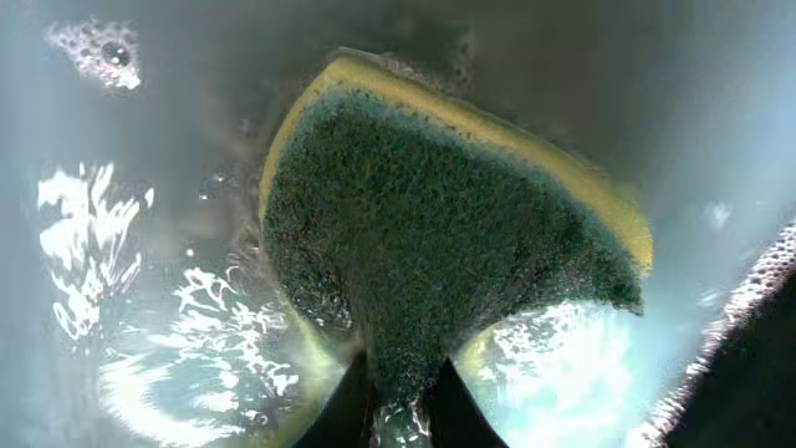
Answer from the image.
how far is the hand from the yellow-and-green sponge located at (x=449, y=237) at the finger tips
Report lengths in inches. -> 1.5 inches.
